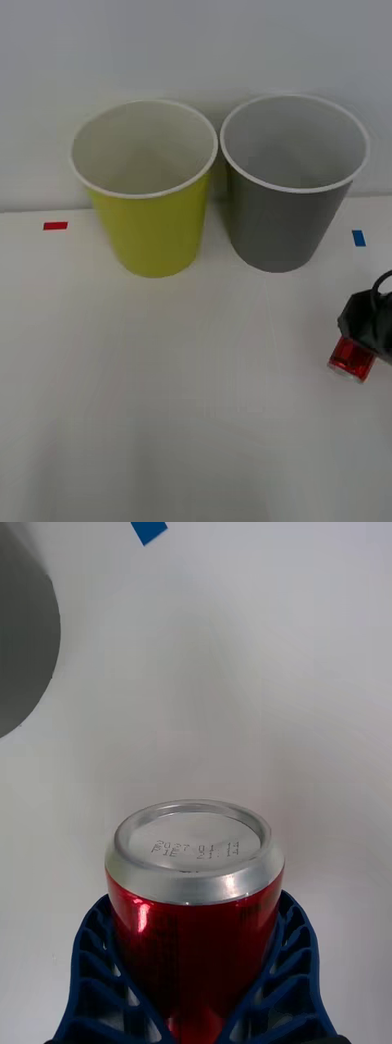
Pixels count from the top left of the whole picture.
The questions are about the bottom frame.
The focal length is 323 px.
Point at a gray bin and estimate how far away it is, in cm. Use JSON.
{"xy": [25, 653], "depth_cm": 19.3}
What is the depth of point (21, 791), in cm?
22.5
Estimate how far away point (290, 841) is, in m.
0.184
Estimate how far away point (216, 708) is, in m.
0.195
